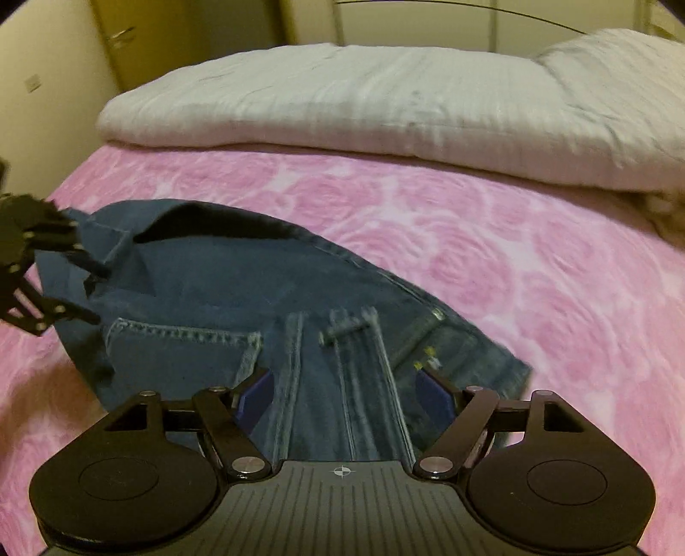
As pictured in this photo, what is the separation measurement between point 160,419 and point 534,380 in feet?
0.862

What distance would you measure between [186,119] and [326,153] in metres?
0.338

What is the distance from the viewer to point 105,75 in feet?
3.497

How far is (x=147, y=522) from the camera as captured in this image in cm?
3.5

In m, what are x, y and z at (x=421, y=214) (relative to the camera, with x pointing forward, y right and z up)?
(0.353, 0.109, 0.099)

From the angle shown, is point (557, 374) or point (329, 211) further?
point (329, 211)

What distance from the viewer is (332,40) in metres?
1.241

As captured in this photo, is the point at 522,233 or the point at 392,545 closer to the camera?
the point at 392,545

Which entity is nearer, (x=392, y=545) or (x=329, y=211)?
(x=392, y=545)

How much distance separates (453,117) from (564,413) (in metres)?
0.420

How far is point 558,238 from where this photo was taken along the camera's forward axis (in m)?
0.310

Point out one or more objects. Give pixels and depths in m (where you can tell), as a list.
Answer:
- pink rose-patterned blanket [471,235]: 0.327 m
- jeans [192,291]
- folded white quilt [342,99]

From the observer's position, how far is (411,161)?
41.4 cm

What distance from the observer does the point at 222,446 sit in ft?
0.203

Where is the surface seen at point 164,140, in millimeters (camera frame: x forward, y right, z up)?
(587, -375, 361)

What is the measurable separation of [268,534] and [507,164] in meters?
0.457

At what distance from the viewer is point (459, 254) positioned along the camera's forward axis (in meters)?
0.314

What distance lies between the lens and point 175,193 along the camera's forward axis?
18.63 inches
